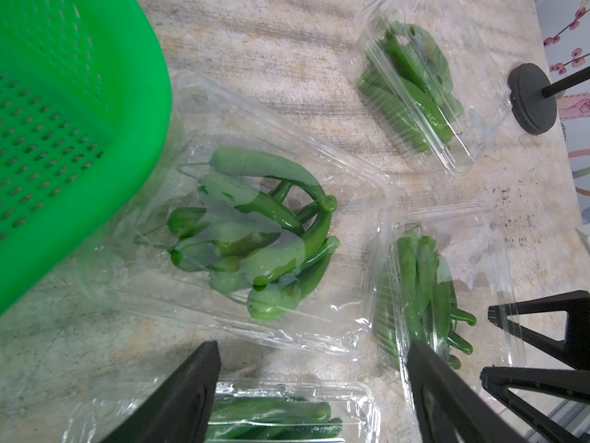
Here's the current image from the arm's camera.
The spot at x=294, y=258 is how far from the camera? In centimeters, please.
16.5 cm
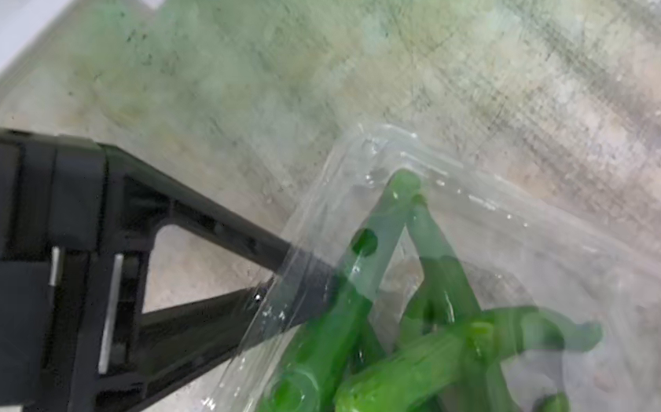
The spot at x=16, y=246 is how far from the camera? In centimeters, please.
12.3 cm
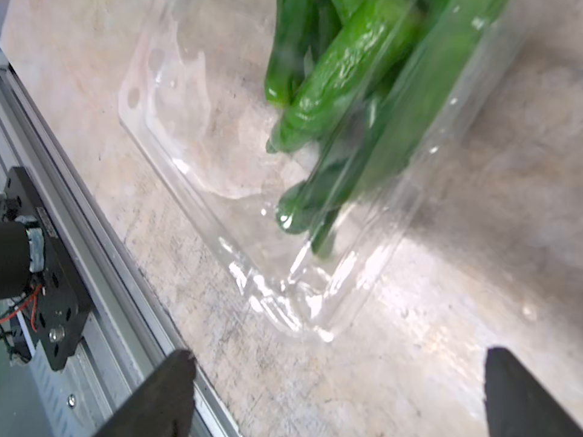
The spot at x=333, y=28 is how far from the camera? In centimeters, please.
16.0 cm
